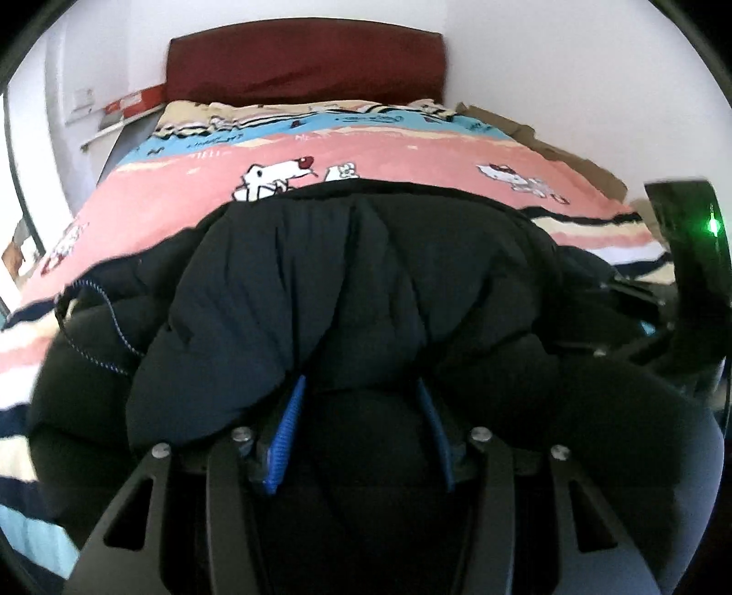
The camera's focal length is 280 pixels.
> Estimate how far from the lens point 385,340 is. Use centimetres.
11 cm.
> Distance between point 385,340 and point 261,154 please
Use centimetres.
59 cm.
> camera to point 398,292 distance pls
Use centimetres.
11 cm.
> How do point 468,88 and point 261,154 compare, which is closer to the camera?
Point 261,154.
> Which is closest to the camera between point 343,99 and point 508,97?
Point 508,97.
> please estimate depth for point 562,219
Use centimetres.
44 cm.
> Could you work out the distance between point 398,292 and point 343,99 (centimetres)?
143 cm.
